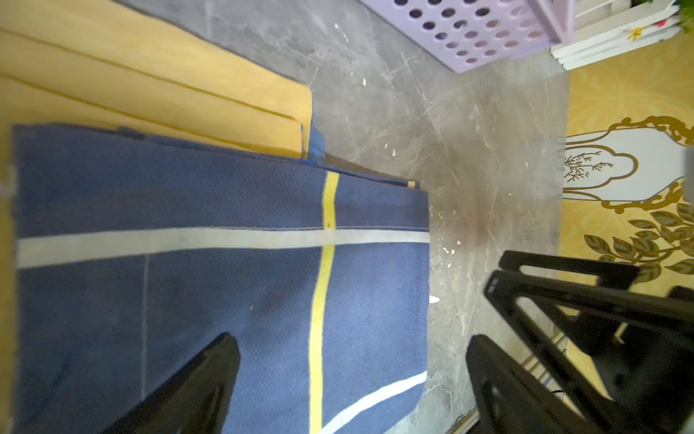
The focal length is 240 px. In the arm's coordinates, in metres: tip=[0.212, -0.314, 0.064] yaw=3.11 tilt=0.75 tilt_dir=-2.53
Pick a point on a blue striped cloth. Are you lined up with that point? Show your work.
Blue striped cloth: at (179, 241)
Where the gripper would land if it went straight down: (300, 308)
Offset right in the picture ~ -0.052 m
Offset up in the picture ~ 0.039 m
Picture right, in the arm's axes = (cos(yaw), sin(yaw)) = (cos(3.11), sin(3.11)) = (-1.000, 0.032)
Picture up, in the arm's axes = (-sin(yaw), cos(yaw)) = (-0.032, -1.000)
Move = offset right * picture right + offset up * picture up = -0.052 * (-1.000, 0.032) + 0.039 * (-0.032, -1.000) = (0.051, -0.041) m
Goal = tip + move = (0.212, -0.314) + (0.051, -0.041) = (0.263, -0.355) m
Length of the move = sqrt(0.051**2 + (-0.041)**2) = 0.065 m
Lined up (within 0.02 m)? 0.065 >= 0.02, so no
